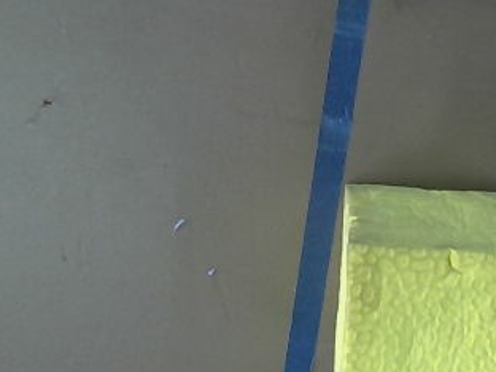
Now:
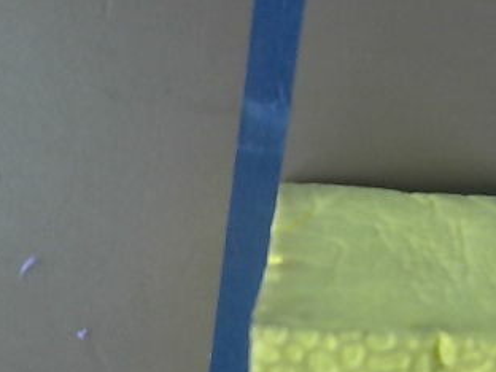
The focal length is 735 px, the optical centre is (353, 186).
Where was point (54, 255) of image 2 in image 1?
[196, 218]
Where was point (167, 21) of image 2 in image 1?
[275, 67]
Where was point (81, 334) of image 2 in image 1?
[211, 273]
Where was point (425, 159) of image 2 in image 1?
[438, 156]
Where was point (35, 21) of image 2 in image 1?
[195, 68]
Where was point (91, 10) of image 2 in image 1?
[229, 61]
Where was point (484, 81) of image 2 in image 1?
[476, 105]
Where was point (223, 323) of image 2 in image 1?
[304, 267]
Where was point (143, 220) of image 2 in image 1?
[255, 195]
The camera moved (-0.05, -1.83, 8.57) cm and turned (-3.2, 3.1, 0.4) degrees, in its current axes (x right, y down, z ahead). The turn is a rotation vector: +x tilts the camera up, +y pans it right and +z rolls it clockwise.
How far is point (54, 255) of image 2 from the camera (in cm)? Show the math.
Match in image 1: (196, 218)
Lens distortion: small
Corrected for the turn = (196, 218) rotated by (3.2, -3.1, -0.4) degrees = (154, 178)
Disparity in x = 154 - 54 = 100 px
Pixels from centre = 154 - 353 = -199 px
Depth = (focal length · move right - pixels from centre · move ahead) / disparity = (735 · (-0.05) - (-199) · 8.57) / 100 = (-36.75 - (-1705.43)) / 100 = 1668.68 / 100 = 16.7 cm
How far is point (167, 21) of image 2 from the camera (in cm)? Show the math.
Match in image 1: (275, 67)
Lens distortion: small
Corrected for the turn = (275, 67) rotated by (3.2, -3.1, -0.4) degrees = (232, 24)
Disparity in x = 232 - 167 = 65 px
Pixels from centre = 232 - 353 = -121 px
Depth = (focal length · move right - pixels from centre · move ahead) / disparity = (735 · (-0.05) - (-121) · 8.57) / 65 = (-36.75 - (-1036.97)) / 65 = 1000.22 / 65 = 15.4 cm
